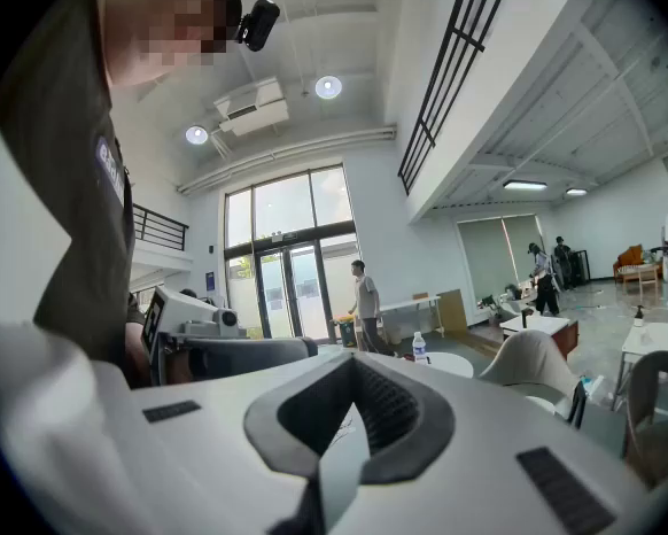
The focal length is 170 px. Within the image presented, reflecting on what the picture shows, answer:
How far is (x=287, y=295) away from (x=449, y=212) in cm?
422.7

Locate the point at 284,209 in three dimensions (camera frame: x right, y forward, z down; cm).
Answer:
(-125.6, 413.6, -143.5)

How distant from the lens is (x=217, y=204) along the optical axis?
4.07m

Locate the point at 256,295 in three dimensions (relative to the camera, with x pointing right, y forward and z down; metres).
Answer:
(-1.833, 3.921, 0.661)

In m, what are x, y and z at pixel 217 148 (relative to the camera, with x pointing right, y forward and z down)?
(-2.932, 3.371, -2.886)

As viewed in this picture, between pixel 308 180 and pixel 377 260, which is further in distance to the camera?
pixel 308 180

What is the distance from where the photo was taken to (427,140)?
2139mm

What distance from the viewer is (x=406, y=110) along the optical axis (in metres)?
2.53

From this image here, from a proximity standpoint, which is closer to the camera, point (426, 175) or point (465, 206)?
point (426, 175)

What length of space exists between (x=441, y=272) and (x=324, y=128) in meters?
4.51

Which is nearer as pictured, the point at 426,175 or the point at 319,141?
the point at 426,175

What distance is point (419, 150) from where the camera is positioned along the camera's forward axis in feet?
8.10

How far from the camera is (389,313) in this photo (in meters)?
3.17

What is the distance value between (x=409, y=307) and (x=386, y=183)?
2832 mm

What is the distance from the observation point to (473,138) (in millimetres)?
1124

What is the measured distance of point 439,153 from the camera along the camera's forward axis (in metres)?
1.78

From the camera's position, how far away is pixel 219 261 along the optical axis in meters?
3.91

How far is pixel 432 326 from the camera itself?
308.0 centimetres

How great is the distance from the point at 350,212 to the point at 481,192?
2967 millimetres

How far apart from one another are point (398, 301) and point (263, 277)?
10.112ft

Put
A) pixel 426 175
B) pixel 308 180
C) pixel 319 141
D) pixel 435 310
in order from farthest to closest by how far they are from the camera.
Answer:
pixel 308 180 > pixel 319 141 > pixel 435 310 > pixel 426 175

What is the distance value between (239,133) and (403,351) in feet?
18.48

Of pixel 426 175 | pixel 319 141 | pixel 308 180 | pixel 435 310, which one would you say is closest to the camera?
pixel 426 175
